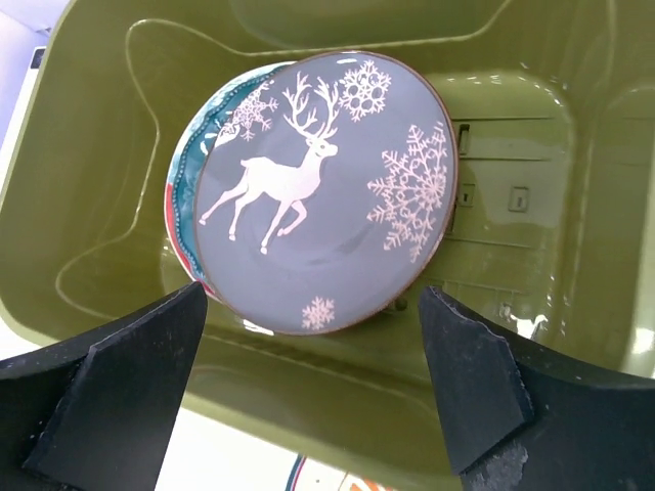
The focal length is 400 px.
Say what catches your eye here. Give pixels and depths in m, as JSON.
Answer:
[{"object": "scalloped teal plate", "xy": [189, 194], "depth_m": 0.346}, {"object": "grey deer plate", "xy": [317, 194], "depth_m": 0.299}]

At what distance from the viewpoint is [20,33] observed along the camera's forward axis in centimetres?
64.0

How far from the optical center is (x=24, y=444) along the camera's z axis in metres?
0.06

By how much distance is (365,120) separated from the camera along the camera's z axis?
0.29 metres

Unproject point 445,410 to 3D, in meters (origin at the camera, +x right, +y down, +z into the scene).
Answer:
(0.035, 0.047, 0.118)

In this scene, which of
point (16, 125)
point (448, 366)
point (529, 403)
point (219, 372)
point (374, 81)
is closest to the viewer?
point (529, 403)

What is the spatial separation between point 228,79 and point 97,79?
11.3 cm

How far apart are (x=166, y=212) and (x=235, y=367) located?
0.580 feet

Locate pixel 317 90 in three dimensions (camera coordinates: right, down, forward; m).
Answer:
(-0.008, -0.126, 0.312)

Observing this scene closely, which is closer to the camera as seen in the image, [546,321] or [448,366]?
[448,366]

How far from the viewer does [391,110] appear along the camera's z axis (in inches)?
10.99

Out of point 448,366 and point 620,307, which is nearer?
point 448,366

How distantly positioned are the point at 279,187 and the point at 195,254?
9.2 cm

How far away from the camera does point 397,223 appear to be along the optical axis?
10.29 inches

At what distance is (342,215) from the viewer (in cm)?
28.5

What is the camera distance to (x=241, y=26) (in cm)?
32.5

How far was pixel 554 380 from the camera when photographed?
0.07 m

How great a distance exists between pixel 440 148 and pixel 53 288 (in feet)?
0.96
